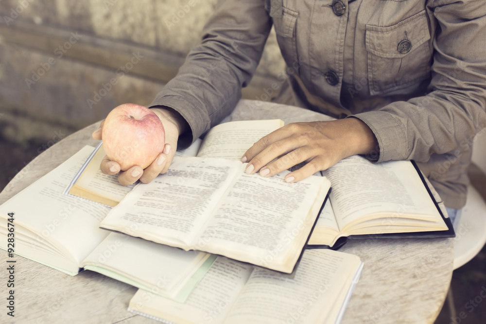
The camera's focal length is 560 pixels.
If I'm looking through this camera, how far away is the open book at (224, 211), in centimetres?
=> About 63.6 cm.
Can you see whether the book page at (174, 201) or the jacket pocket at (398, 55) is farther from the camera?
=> The jacket pocket is further.
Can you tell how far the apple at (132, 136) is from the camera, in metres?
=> Depth: 0.686 m.
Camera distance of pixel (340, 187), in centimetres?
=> It's roughly 69.2 cm from the lens.
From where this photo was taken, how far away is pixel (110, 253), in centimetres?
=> Maybe 62.3 cm.
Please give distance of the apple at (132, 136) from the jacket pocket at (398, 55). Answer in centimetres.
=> The distance is about 40.4 cm.
